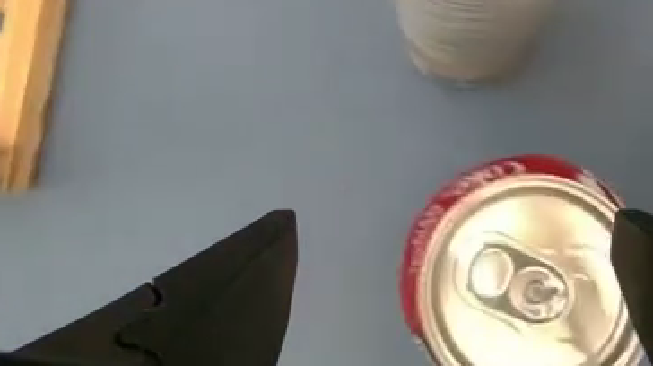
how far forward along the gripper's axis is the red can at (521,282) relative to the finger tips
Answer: 0.5 in
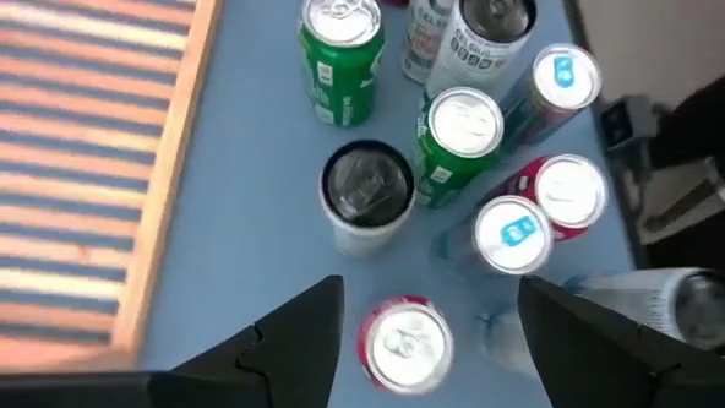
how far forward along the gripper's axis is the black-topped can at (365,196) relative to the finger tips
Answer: 5.0 in
